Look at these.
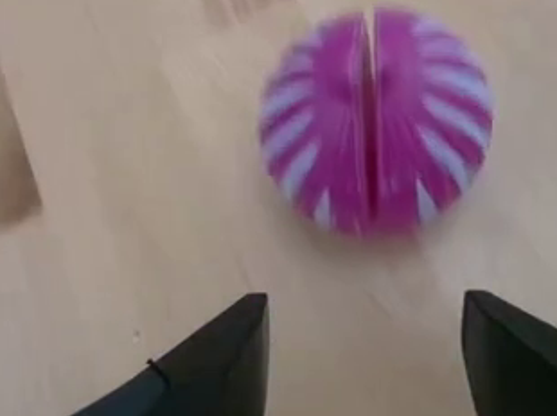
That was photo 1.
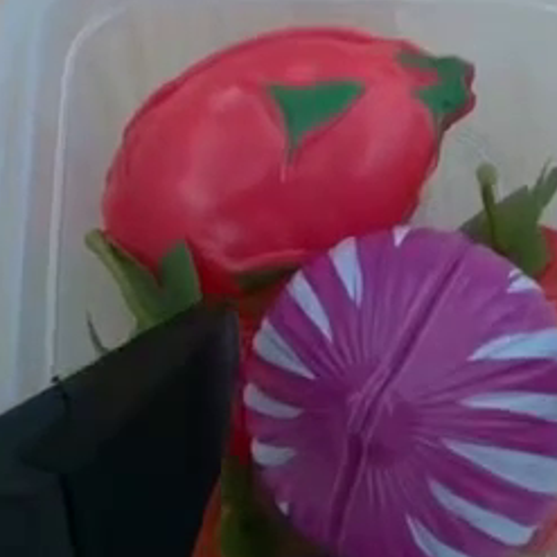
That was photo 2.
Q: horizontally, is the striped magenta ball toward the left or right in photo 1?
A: right
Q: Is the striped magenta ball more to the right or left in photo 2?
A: right
